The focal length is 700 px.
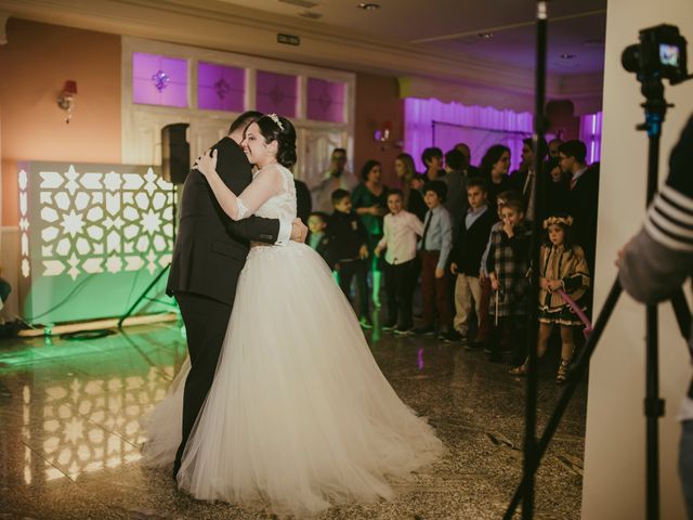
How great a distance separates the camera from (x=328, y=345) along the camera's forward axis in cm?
306

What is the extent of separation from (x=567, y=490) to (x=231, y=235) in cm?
179

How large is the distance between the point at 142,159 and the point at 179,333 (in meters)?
1.93

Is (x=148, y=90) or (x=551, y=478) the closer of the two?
(x=551, y=478)

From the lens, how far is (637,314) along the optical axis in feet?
7.23

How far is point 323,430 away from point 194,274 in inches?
32.8

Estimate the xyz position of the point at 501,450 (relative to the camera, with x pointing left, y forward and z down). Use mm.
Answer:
(-763, 3434, 933)

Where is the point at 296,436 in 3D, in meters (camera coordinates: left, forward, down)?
(0.20, 2.84, 0.71)

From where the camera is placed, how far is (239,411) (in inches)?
111

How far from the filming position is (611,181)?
7.39 ft

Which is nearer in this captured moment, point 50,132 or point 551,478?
point 551,478

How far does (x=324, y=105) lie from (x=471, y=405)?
5514 millimetres

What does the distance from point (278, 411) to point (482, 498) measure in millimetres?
910

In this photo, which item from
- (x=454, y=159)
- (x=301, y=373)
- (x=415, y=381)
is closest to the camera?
(x=301, y=373)

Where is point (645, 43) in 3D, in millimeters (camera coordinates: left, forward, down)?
(-710, 1658, -512)

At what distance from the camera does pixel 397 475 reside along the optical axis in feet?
9.93

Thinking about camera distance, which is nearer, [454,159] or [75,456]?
[75,456]

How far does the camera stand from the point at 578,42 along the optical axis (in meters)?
8.71

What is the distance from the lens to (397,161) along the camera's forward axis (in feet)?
24.5

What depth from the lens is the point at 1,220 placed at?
20.1ft

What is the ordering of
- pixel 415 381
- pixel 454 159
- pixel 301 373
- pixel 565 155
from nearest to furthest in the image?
1. pixel 301 373
2. pixel 415 381
3. pixel 565 155
4. pixel 454 159

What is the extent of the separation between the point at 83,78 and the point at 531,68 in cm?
680

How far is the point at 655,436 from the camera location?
1.51 m
